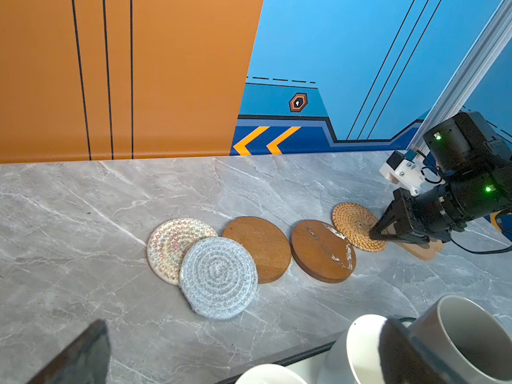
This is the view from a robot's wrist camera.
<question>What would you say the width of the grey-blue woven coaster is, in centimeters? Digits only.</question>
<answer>10.3</answer>
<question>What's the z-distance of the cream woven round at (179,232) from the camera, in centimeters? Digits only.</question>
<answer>43.5</answer>
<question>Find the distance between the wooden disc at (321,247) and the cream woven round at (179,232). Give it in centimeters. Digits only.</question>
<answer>22.7</answer>
